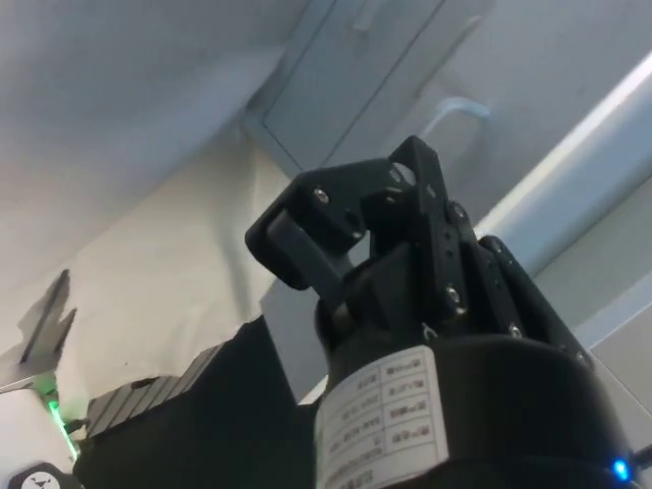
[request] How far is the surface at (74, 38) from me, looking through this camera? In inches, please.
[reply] 15.2 in.
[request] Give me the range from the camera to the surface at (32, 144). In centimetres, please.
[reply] 43.1 cm.
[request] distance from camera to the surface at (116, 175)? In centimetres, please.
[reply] 50.2 cm.
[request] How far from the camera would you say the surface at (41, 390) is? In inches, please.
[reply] 27.5 in.
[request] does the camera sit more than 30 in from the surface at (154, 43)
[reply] No.
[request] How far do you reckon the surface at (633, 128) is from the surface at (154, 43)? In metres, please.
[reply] 0.319 m.
